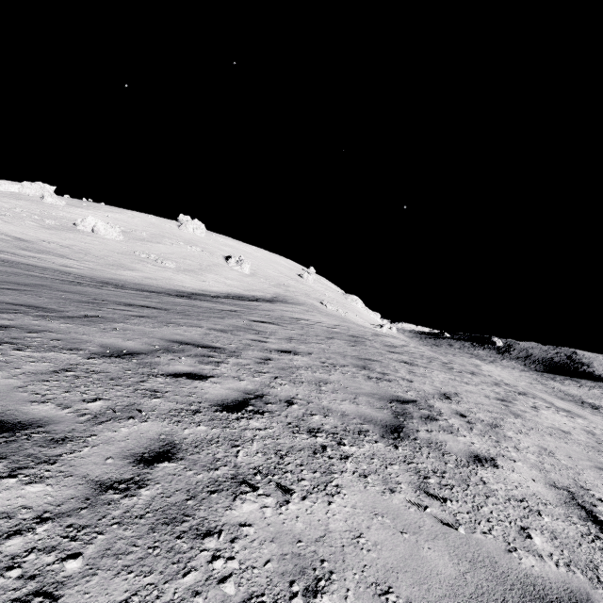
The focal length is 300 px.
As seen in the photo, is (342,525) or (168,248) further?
(168,248)

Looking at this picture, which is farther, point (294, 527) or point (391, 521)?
point (391, 521)

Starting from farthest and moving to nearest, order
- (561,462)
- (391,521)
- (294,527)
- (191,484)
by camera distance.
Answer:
(561,462)
(391,521)
(191,484)
(294,527)

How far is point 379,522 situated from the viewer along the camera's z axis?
7.40 ft

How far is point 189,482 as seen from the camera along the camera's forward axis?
2166mm

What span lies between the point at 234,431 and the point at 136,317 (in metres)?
6.04

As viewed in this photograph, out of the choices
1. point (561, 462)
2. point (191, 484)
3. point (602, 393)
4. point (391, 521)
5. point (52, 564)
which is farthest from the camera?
point (602, 393)

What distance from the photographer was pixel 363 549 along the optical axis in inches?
77.2

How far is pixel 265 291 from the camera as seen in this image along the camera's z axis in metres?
53.3

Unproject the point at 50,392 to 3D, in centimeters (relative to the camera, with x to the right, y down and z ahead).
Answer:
(-244, 88, 293)

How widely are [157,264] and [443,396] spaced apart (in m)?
46.5

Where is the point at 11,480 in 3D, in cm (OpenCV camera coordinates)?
(-173, 107, 180)

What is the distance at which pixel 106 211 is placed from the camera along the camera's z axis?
67.1 meters

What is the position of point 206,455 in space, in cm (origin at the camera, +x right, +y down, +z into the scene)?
(-80, 130, 254)

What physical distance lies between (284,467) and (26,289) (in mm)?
10691

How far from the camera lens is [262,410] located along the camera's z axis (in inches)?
148

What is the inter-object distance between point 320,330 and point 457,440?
1107cm

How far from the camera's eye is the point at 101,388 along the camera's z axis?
10.7ft

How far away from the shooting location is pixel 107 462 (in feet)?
7.11

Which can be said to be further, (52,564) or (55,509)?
(55,509)

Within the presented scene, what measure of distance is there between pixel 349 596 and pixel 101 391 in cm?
293

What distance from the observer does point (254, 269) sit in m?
70.2

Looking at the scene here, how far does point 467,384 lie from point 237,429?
10122 mm
